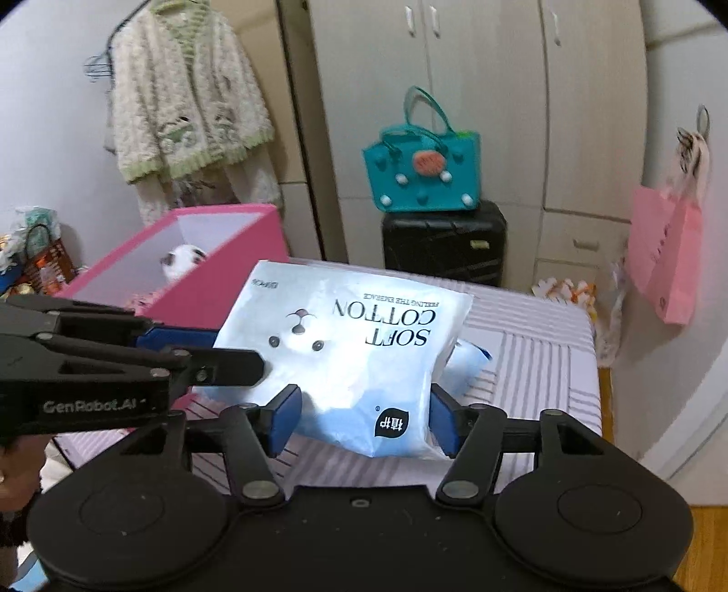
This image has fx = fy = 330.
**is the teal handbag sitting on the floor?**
no, it's on a black case

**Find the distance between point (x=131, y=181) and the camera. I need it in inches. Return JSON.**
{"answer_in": 31.4}

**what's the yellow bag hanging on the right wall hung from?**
it's a pink bag, hung from a hook

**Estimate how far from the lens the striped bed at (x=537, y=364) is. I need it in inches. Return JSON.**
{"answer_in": 11.5}

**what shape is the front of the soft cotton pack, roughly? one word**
rectangular

